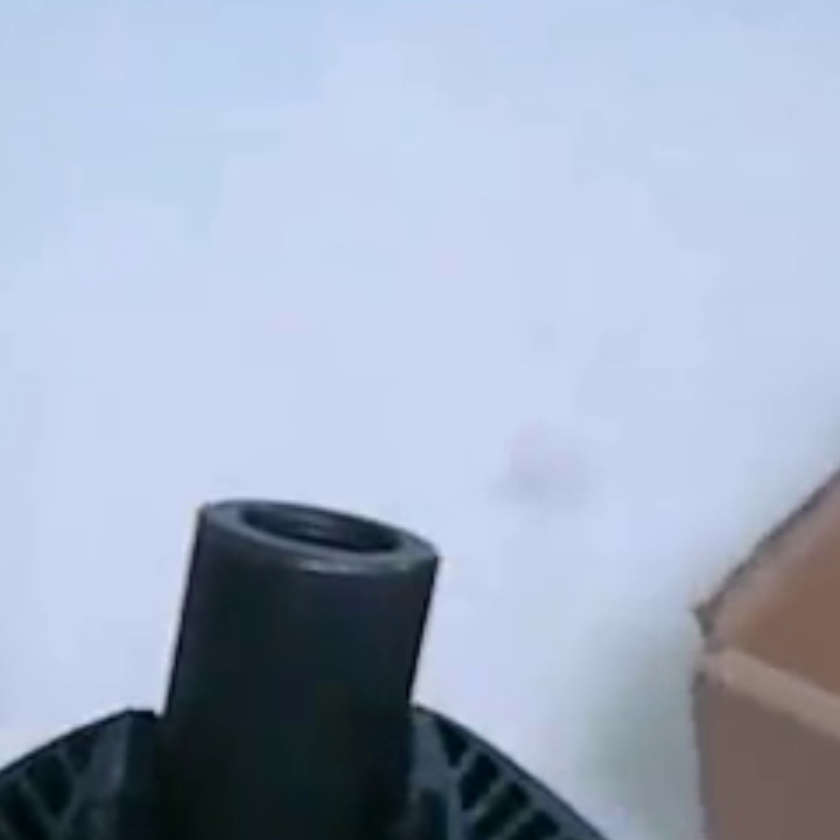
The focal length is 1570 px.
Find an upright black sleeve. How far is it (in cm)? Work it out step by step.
Position in the image: (292, 729)
Endpoints: (160, 740), (406, 778)
Span in the image = sqrt((406 - 160)**2 + (778 - 740)**2) = 249 px
True span ~ 1.9 cm
Distance from the camera = focal length * true span / span in the image = 1570 * 1.9 / 249 = 12.0 cm
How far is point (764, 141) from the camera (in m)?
0.330
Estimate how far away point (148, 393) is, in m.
0.299
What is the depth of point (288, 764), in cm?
11.7
